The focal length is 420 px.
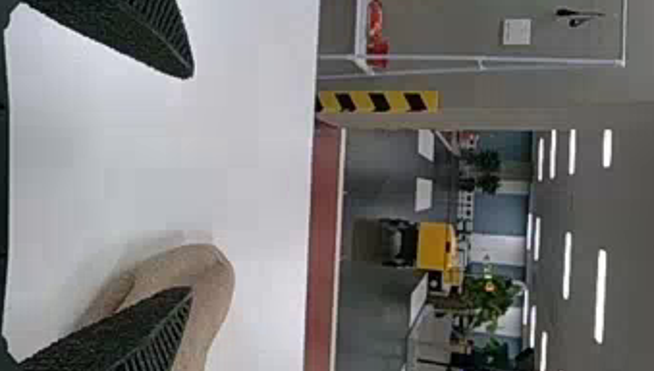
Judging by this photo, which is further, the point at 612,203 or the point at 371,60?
the point at 612,203

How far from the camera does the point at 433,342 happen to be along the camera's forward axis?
313.28 inches

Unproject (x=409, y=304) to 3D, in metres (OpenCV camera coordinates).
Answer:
(1.290, 1.834, 6.388)

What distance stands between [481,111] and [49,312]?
210.7 centimetres

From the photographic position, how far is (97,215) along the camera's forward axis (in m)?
0.289

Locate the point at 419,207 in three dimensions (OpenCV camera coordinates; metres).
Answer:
(1.579, 0.376, 6.999)

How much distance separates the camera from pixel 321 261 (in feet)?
9.504

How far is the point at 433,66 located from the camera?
6.741 ft

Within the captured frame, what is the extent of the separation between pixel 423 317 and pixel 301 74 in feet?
24.714

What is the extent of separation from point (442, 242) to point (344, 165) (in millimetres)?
1901

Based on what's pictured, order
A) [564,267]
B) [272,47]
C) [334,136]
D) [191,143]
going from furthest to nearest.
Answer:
1. [564,267]
2. [334,136]
3. [272,47]
4. [191,143]

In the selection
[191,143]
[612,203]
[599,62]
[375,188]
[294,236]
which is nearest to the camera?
[191,143]

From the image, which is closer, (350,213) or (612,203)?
(350,213)

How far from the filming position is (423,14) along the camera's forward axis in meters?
2.109

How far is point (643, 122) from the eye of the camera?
83.71 inches

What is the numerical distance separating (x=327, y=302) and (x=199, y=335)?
2769 millimetres

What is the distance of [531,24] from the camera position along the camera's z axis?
6.253 ft

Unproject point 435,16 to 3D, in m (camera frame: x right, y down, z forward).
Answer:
(0.554, -0.864, 2.087)

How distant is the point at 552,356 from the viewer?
867.5 cm

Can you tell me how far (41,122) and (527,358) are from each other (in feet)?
23.575

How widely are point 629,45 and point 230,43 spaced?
2031 millimetres

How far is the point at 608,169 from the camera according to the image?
555.4cm
